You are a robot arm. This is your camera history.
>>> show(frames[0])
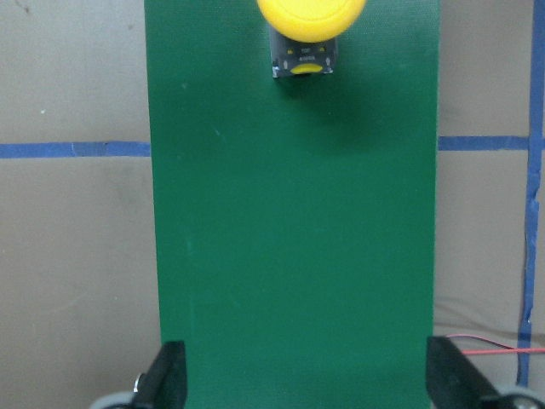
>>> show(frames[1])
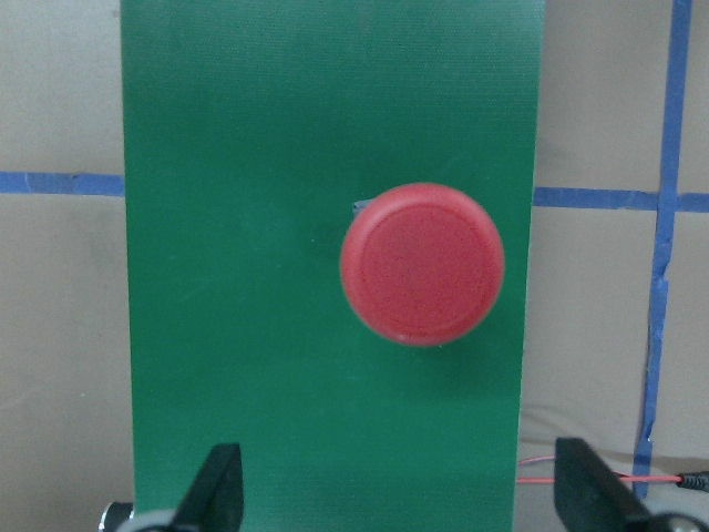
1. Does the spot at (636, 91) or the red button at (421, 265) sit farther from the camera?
The spot at (636, 91) sits farther back.
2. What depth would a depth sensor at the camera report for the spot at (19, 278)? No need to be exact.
It's roughly 257mm from the lens.
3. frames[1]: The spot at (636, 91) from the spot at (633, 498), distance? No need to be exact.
About 220mm, straight-line.
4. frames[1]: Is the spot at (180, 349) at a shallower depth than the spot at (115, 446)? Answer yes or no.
Yes.
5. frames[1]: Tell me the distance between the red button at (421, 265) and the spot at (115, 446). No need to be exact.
The distance is about 210mm.
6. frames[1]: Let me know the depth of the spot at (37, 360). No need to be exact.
The camera is 262mm from the spot at (37, 360).
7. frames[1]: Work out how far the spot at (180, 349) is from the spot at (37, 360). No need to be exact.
Estimated: 121mm.
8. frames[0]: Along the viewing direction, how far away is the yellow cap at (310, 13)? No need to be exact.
The camera is 135mm from the yellow cap at (310, 13).
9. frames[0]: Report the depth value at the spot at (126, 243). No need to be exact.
Around 283mm.
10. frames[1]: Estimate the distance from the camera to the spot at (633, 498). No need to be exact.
The depth is 112mm.
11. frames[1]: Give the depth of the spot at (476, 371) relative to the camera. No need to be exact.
The camera is 199mm from the spot at (476, 371).
